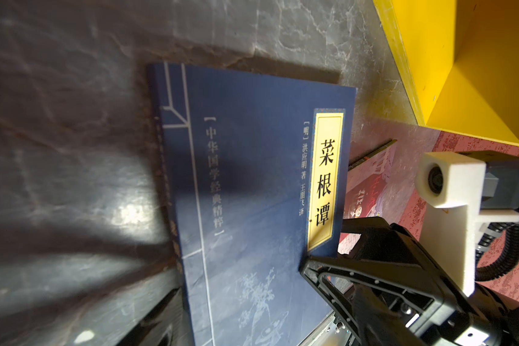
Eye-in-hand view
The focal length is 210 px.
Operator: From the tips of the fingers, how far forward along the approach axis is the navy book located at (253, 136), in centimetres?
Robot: The navy book located at (253, 136): 3.3 centimetres.
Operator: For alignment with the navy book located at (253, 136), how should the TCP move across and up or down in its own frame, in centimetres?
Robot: The alignment correction needed for the navy book located at (253, 136) in the gripper frame is 0.6 centimetres to the left and 6.2 centimetres up.
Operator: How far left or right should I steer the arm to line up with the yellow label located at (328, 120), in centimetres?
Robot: Looks like 4.0 centimetres to the right.
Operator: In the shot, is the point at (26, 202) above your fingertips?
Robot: Yes.
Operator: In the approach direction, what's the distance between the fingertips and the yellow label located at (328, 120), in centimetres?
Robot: The yellow label located at (328, 120) is 7.2 centimetres ahead.
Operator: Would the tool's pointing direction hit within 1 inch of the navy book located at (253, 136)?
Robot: no
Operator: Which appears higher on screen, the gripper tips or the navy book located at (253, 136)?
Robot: In the image, the navy book located at (253, 136) appears higher than the gripper tips.
